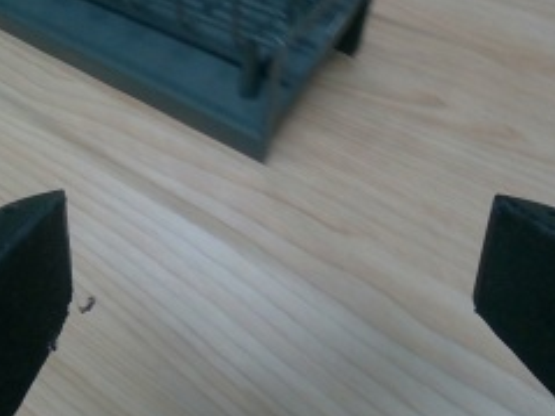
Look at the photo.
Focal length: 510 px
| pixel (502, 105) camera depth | 0.257 metres. |
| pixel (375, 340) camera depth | 0.178 metres. |
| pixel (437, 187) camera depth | 0.222 metres. |
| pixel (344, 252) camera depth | 0.198 metres. |
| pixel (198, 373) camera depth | 0.166 metres. |
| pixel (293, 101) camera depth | 0.227 metres. |
